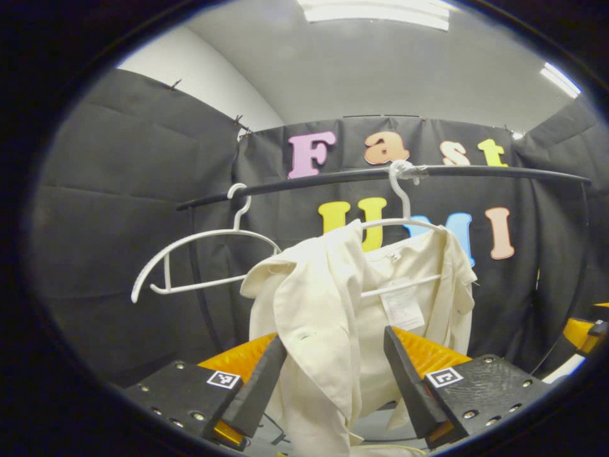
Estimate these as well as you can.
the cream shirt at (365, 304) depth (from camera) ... 0.28 m
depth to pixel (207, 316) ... 0.47 m
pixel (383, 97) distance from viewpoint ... 2.08 m
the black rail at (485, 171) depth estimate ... 0.21 m
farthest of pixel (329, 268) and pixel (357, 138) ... pixel (357, 138)
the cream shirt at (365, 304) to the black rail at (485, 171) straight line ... 0.31 m
